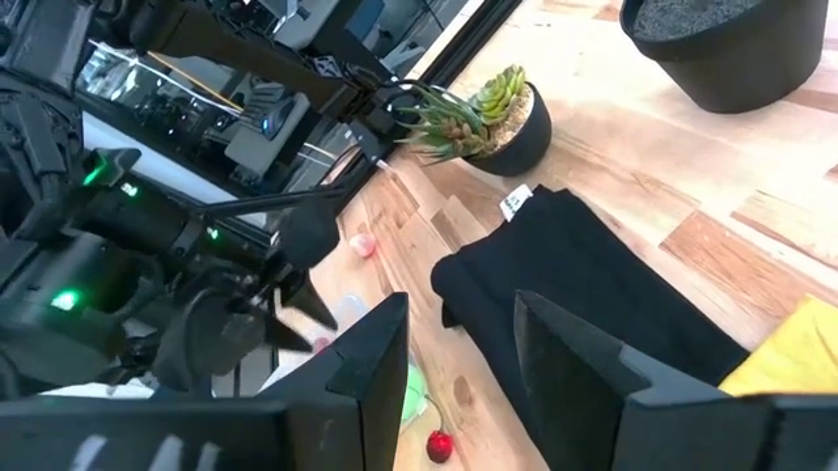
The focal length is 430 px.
Estimate the distance between the fingertips and the black cloth at (551, 254).
Answer: 0.273 metres
Which way in the onboard image, up or down, gets the tool pointing at the succulent at (492, 100)?
Answer: up
What is the current distance between the fingertips and the red cherry at (440, 442)?
Answer: 0.281 metres
Where is the succulent at (492, 100) left-right relative to the gripper fingers, and how far?
Answer: 0.055 metres right
How far must you still advance to be level with the succulent at (492, 100)?
Answer: 0.353 metres
